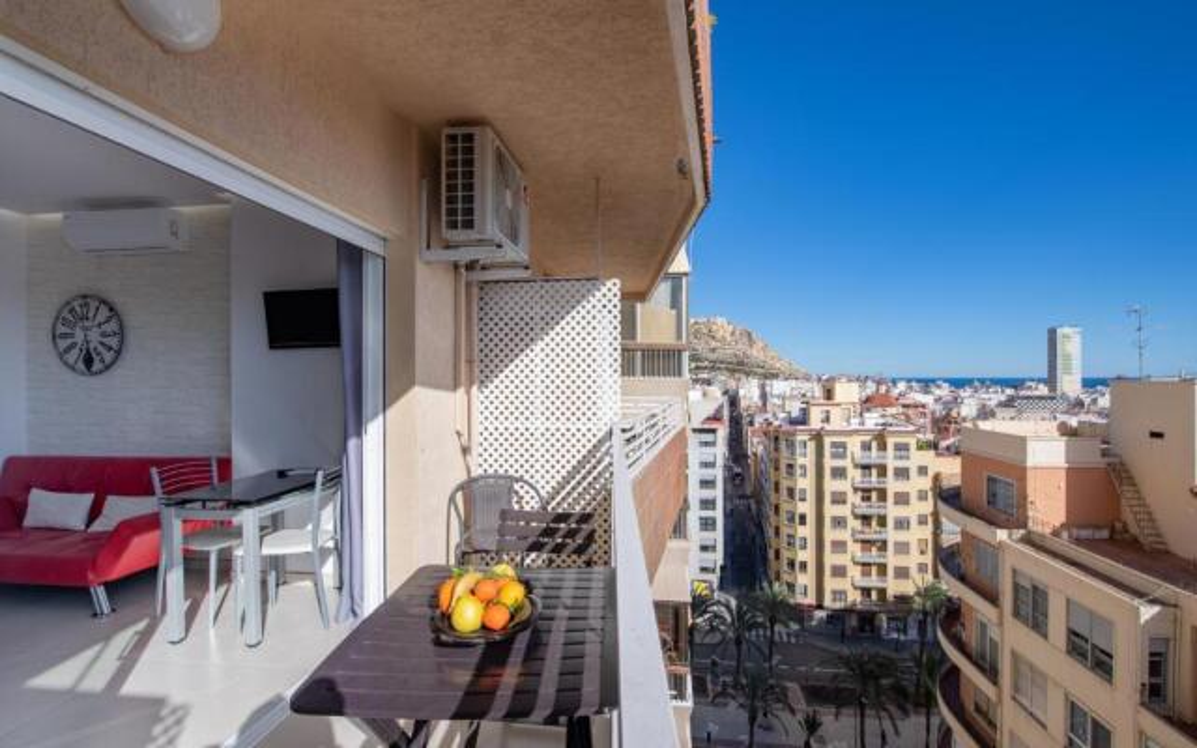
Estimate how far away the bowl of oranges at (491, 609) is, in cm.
178.5
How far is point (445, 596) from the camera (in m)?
1.823
